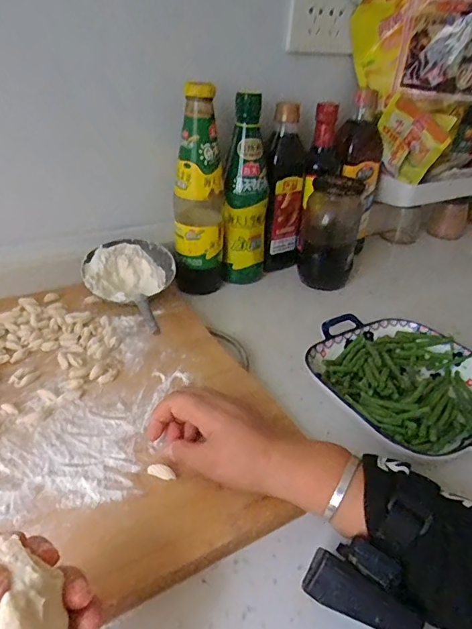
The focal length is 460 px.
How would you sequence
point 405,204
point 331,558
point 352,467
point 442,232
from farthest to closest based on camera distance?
point 442,232 → point 405,204 → point 352,467 → point 331,558

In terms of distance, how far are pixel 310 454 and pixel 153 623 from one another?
152 mm

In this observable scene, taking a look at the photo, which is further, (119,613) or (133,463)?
(133,463)

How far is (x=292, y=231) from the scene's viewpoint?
73.0cm

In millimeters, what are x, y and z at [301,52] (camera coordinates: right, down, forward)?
(94, -377, 666)

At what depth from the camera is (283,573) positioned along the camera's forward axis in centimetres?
33.3

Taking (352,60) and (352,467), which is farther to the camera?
(352,60)

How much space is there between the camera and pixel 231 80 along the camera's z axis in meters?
0.664

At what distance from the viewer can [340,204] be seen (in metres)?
0.648

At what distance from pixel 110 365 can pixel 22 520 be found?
18.2 cm

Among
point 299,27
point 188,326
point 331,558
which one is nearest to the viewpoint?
point 331,558

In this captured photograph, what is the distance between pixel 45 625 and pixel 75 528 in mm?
133

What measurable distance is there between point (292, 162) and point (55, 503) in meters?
0.539

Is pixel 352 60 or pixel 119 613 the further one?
pixel 352 60

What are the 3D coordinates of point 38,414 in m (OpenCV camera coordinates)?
(-0.180, 0.091, 0.422)

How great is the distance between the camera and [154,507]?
35.3 cm

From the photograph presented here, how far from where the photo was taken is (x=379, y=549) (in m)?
0.298

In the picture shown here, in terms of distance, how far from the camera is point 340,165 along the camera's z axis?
2.350ft

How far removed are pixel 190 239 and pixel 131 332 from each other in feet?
0.537

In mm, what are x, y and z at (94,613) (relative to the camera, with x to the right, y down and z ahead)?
(-71, 149, 230)

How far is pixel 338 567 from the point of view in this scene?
0.970 feet

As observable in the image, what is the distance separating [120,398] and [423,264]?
0.709m

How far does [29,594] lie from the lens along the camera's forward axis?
0.681 ft
